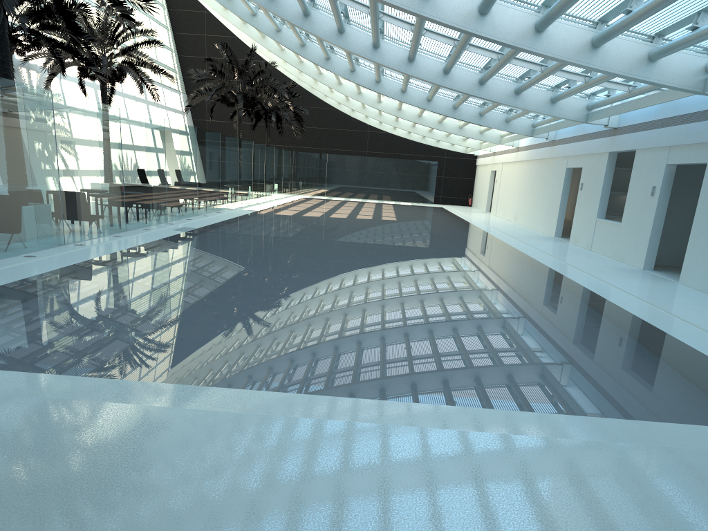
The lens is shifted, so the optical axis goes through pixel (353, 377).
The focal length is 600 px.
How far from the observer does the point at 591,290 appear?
1069 centimetres

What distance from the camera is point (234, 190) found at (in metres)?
23.8

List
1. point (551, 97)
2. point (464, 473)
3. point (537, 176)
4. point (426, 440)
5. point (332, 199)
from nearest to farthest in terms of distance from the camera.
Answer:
point (464, 473)
point (426, 440)
point (551, 97)
point (537, 176)
point (332, 199)

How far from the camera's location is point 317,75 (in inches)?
1051

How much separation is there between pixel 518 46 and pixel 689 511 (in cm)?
905

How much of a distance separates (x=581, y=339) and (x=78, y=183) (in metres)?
9.74

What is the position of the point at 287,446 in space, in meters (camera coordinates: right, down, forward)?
(-0.42, 0.43, 3.77)

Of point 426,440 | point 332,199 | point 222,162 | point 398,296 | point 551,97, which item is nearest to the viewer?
point 426,440

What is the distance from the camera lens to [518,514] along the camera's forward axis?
3.19m

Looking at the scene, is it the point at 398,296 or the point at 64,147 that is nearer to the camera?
the point at 398,296

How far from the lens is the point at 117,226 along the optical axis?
44.3ft

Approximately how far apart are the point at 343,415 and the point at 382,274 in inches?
265

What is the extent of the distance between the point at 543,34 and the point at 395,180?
29.8 meters

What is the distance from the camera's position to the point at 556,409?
4849mm

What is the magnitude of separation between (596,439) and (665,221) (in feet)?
40.1

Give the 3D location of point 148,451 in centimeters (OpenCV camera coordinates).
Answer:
(-122, 44, 358)

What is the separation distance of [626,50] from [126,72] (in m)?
17.3

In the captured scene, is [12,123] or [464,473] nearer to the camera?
[464,473]

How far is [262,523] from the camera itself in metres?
2.95

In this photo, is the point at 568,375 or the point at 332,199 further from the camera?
the point at 332,199

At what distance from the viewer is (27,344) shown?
5540 millimetres

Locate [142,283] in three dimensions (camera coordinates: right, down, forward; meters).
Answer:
(-3.01, -1.33, 8.56)

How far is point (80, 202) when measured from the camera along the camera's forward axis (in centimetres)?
1176
